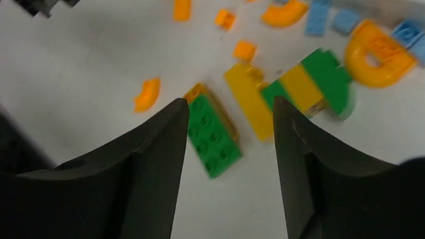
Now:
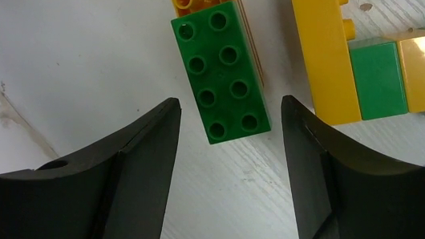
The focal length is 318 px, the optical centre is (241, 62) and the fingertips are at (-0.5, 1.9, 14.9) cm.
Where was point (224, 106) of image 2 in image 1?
[208, 151]
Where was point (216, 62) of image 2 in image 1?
[199, 127]
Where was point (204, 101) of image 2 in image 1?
[198, 151]
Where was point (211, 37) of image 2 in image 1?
[194, 115]
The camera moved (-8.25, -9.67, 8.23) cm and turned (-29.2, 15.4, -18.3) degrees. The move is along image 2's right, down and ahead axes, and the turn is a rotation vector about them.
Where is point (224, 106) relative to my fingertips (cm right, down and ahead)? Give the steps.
Match in image 1: (208, 151)
Lens distortion: small
Without the rotation = (208, 151) rotated by (29.2, -15.4, 18.3) degrees = (115, -44)
Parallax in y = -44 - 106 = -150 px
Pixels from centre = -44 - 62 = -106 px
Depth = (focal length × move down - pixels from centre × move ahead) / parallax = (318 × (-9.67) - (-106) × 8.23) / (-150) = (-3075.06 - (-872.38)) / (-150) = -2202.68 / (-150) = 14.7 cm
Right of the camera = (x - centre x) × depth / focal length = (224 - 241) × 14.7 / 318 = -0.8 cm
Down from the camera = (y - centre y) × depth / focal length = (106 - 62) × 14.7 / 318 = 2.0 cm
Offset = (right, down, depth) - fingertips = (-0.8, 2.0, 14.7) - (-0.5, 1.9, 14.9) = (-0.3, 0.1, -0.2) cm
Between the fingers? yes
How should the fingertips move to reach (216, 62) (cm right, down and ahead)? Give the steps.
Match in image 1: (199, 127)
Lens distortion: small
Without the rotation = (199, 127) rotated by (29.2, -15.4, 18.3) degrees = (109, -73)
Parallax in y = -73 - 62 = -135 px
Pixels from centre = -73 - 62 = -135 px
Depth = (focal length × move down - pixels from centre × move ahead) / parallax = (318 × (-9.67) - (-135) × 8.23) / (-135) = (-3075.06 - (-1111.05)) / (-135) = -1964.01 / (-135) = 14.5 cm
Right of the camera = (x - centre x) × depth / focal length = (216 - 241) × 14.5 / 318 = -1.1 cm
Down from the camera = (y - centre y) × depth / focal length = (62 - 62) × 14.5 / 318 = 0.0 cm
Offset = (right, down, depth) - fingertips = (-1.1, 0.0, 14.5) - (-0.5, 1.9, 14.9) = (-0.6, -1.9, -0.4) cm
Between the fingers? maybe
